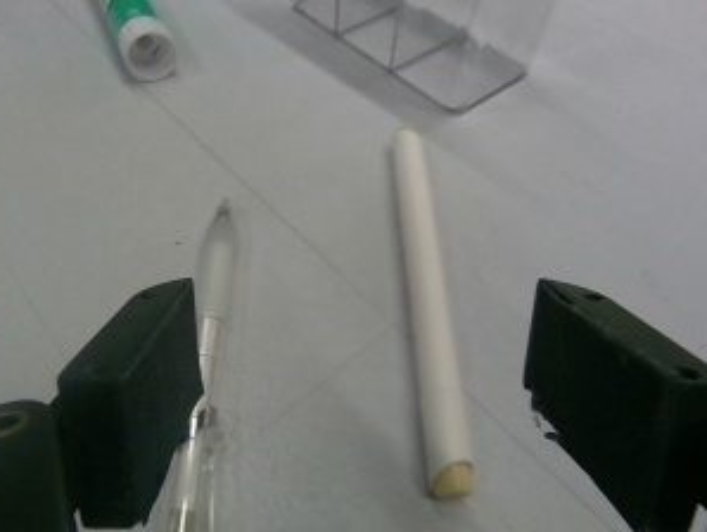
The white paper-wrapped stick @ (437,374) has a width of 0.013 m.
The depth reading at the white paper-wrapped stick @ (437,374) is 0.159 m.
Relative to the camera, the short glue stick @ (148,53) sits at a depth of 0.242 m.
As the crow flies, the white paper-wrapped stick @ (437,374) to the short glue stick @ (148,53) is 0.198 m.
